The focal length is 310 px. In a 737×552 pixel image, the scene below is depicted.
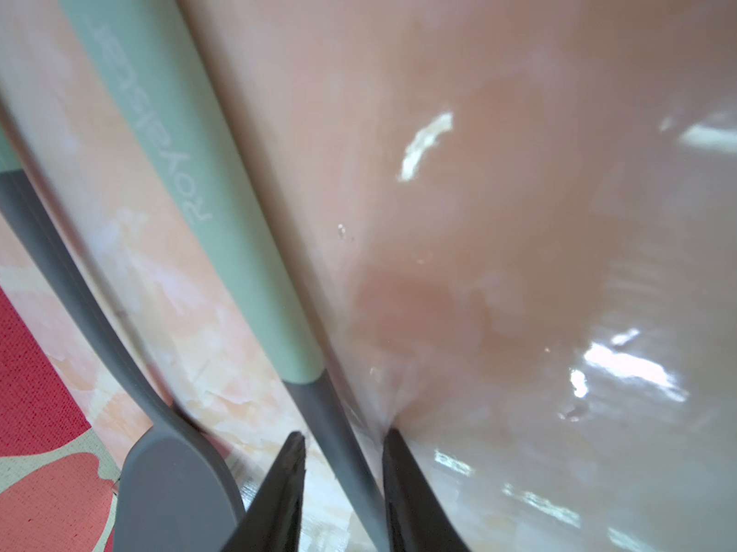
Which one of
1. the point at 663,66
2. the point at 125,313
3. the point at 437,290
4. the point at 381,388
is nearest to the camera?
the point at 663,66

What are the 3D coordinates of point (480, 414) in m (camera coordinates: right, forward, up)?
(0.027, 0.079, -0.032)

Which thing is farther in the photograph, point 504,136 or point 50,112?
point 50,112

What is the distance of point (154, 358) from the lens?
0.427 ft

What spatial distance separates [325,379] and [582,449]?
6.0cm

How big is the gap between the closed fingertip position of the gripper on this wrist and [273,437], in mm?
47

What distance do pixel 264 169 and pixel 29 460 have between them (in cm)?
37.9

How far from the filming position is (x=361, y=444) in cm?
10.5

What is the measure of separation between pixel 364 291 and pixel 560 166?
42 mm

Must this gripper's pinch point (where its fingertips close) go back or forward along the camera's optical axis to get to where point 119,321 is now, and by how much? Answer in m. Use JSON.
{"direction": "forward", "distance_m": 0.029}

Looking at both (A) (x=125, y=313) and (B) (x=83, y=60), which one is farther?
(A) (x=125, y=313)

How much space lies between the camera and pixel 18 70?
0.075 meters

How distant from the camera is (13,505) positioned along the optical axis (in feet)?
0.826

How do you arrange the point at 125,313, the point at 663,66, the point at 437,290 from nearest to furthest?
the point at 663,66 < the point at 437,290 < the point at 125,313

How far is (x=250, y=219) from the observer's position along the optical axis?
0.062 meters

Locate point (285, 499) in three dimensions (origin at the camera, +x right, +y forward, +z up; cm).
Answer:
(-1.9, 7.0, -4.8)

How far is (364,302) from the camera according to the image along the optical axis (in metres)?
0.073

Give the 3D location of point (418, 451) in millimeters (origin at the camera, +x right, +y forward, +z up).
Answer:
(14, 95, -50)

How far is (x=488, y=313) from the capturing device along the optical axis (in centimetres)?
6.4

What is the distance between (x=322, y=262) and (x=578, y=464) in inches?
2.89

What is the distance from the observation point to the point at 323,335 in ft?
0.276

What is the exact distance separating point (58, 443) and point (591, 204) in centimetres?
43.0

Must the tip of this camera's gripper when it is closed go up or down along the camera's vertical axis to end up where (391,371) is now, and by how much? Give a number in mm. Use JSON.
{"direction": "up", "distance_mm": 25}

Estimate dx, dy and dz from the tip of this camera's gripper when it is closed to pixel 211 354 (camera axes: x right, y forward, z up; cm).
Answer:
(-5.1, 1.5, 2.1)

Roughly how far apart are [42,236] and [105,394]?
13.7 centimetres

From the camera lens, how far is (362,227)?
64 mm

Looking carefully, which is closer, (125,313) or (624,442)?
(624,442)
